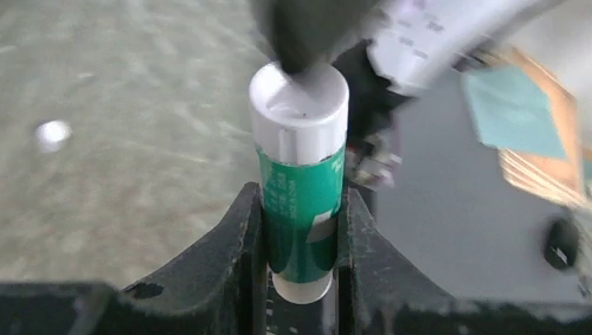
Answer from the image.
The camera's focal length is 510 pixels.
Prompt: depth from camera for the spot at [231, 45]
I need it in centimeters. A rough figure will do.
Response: around 61 cm

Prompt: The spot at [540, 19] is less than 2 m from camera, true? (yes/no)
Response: yes

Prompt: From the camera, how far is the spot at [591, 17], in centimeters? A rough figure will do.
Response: around 101 cm

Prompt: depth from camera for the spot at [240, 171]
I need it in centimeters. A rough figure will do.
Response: around 54 cm

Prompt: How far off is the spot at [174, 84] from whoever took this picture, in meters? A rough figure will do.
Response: around 0.55 m

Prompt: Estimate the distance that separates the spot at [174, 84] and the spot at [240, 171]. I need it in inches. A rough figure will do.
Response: around 5 in

